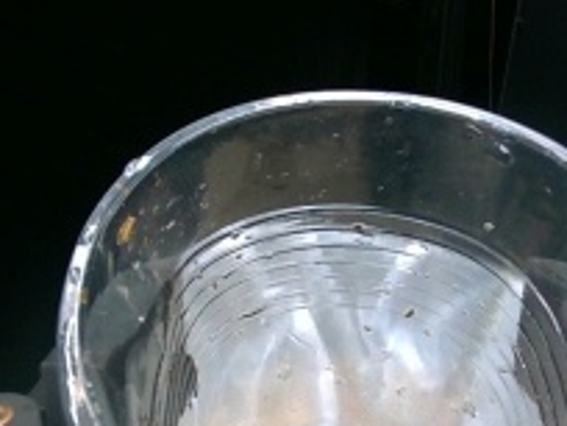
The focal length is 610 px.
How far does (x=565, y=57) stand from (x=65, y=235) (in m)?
1.266

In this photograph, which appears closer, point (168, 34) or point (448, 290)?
point (448, 290)

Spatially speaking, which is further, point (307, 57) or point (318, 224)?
point (307, 57)

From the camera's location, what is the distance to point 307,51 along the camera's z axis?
1442 mm

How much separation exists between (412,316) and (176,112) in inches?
47.40

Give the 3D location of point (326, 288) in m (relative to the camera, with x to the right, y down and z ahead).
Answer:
(0.011, 0.019, 0.150)

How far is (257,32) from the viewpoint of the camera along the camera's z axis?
134.7cm

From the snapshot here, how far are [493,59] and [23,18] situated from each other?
114.0 cm

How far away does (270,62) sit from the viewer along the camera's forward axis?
1.394 metres

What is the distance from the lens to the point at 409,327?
14.8 cm

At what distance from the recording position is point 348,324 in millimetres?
154

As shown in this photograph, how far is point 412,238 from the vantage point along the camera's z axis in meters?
0.143

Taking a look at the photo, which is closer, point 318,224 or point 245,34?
point 318,224

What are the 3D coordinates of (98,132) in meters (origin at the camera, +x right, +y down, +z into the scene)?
(-0.362, -0.157, 1.211)

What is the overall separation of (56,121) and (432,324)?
1127 millimetres

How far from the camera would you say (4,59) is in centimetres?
106.2

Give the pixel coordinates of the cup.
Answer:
(390,355)

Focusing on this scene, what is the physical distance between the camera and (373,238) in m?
0.146
